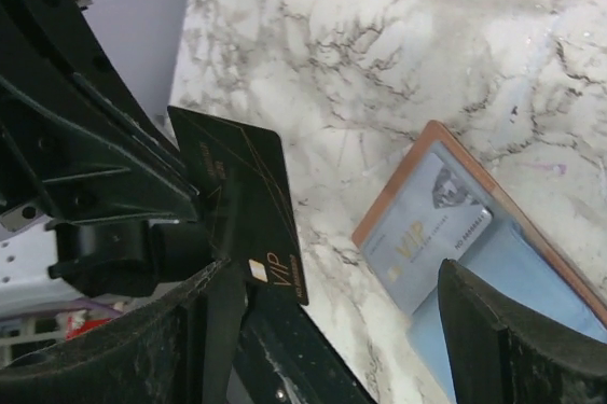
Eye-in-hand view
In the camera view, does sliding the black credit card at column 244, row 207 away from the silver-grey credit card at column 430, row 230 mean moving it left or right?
left
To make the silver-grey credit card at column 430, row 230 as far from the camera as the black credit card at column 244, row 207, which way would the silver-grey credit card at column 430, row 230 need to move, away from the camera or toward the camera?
toward the camera
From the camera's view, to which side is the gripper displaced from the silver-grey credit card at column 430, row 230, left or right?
left
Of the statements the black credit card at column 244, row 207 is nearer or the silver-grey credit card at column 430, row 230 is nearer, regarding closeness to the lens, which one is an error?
the silver-grey credit card is nearer
